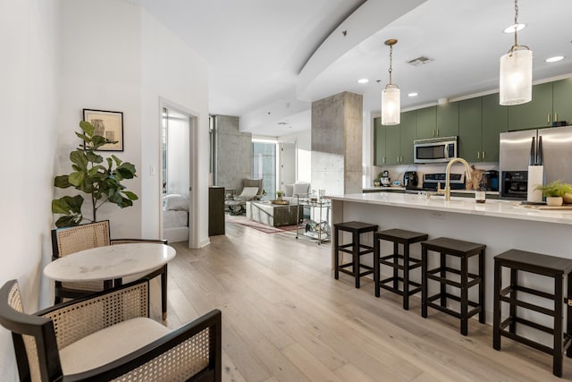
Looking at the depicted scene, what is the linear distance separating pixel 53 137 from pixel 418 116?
587 centimetres

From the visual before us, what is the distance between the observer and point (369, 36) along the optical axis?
300cm

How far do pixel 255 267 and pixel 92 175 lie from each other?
2081 millimetres

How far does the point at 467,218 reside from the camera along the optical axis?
251 cm

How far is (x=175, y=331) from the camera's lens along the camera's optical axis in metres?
1.03

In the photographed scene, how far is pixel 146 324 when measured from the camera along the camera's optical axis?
1.44 m

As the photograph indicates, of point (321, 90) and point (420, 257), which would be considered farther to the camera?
point (321, 90)

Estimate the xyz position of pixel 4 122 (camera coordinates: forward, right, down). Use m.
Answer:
(1.32, -1.26, -0.31)

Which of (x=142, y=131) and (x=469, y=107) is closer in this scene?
(x=142, y=131)

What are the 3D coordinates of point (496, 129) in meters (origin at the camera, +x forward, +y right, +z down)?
(4.77, 3.41, -1.00)

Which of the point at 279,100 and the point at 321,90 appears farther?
the point at 279,100

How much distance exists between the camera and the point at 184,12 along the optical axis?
342cm

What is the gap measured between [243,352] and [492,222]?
2.13m

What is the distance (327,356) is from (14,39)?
2.49 meters

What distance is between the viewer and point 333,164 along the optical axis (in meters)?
5.41

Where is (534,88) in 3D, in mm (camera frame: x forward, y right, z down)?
(4371, 3682, -1526)

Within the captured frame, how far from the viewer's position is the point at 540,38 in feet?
10.1

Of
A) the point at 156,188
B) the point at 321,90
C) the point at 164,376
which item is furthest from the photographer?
the point at 321,90

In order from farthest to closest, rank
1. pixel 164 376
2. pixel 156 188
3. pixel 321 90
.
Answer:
pixel 321 90 → pixel 156 188 → pixel 164 376

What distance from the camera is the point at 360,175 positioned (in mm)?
5484

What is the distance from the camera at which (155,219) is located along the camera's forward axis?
363cm

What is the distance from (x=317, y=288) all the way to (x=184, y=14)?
3467mm

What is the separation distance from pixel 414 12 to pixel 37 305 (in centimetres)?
370
